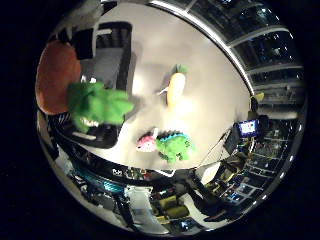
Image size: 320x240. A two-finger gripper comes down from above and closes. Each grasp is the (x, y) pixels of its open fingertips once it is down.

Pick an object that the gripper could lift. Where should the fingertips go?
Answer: [[165, 83], [181, 97]]

